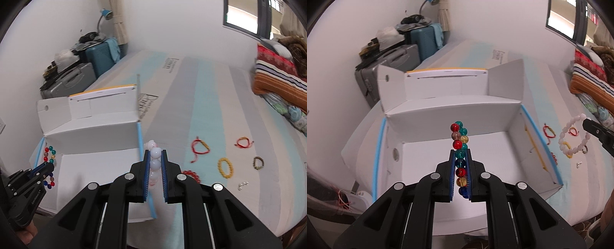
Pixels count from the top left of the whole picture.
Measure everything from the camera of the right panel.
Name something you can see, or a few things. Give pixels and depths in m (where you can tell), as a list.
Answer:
- open white box (453, 115): 0.269 m
- multicoloured bead bracelet (459, 138)

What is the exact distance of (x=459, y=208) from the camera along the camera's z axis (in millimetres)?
221

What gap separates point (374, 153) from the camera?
0.293 meters

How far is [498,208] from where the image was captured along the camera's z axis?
47mm

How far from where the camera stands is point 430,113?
250 mm

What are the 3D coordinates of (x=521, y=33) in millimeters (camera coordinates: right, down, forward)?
(602, -898, 760)

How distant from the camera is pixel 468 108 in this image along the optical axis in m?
0.262

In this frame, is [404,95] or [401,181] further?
[404,95]

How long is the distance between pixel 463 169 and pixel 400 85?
14.49 inches

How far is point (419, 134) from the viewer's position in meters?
0.301

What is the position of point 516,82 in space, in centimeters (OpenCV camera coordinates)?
(15.8, -12.1, 28.8)

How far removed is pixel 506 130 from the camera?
36.0 centimetres

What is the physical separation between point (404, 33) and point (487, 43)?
0.786 meters

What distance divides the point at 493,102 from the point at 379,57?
0.708m

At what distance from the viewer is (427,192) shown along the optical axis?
0.060m

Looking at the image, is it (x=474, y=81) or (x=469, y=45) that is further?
(x=469, y=45)

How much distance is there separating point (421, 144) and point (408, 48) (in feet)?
2.270
